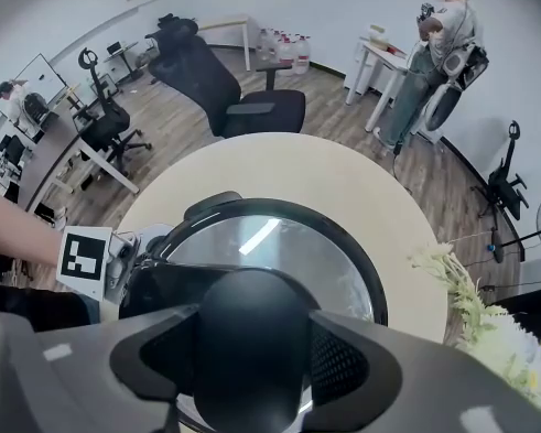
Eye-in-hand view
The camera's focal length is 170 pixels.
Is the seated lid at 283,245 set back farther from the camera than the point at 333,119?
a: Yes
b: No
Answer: b: No
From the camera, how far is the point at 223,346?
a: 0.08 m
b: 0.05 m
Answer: a: 0.08 m
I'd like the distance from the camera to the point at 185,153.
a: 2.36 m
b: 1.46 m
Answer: b: 1.46 m
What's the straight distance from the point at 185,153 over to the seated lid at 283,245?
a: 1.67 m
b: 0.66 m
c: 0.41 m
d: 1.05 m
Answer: a: 1.67 m
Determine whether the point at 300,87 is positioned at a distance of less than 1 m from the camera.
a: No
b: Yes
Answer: a: No
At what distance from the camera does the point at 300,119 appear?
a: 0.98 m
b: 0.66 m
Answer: a: 0.98 m
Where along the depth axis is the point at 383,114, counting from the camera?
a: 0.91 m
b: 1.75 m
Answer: b: 1.75 m
